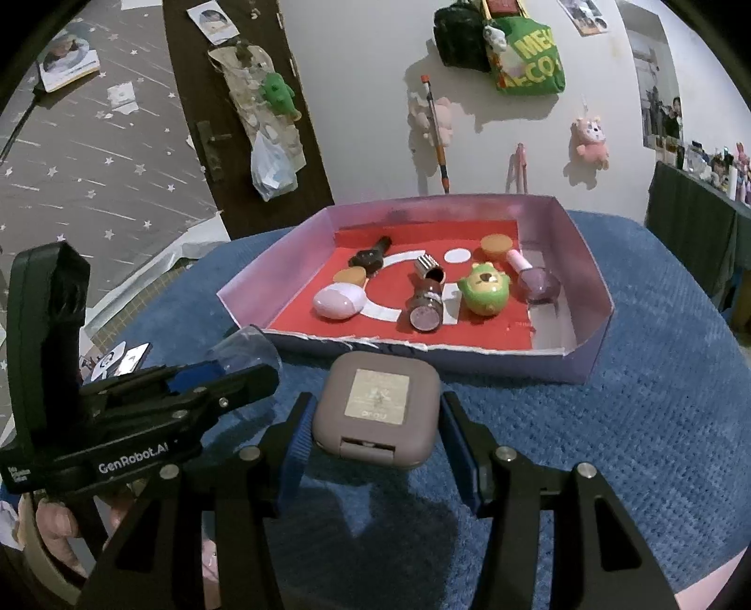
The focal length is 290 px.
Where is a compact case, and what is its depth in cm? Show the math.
Pixel: (376, 407)
Endpoints: (320, 400), (437, 417)
Size in the image = sqrt((437 - 320)**2 + (417 - 400)**2) = 118 px
Physical size ~ 4.6 cm
Depth = focal length * physical size / size in the image = 290 * 4.6 / 118 = 11.3 cm
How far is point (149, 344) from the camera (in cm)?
34.9
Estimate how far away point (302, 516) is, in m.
0.144
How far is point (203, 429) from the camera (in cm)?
10.0
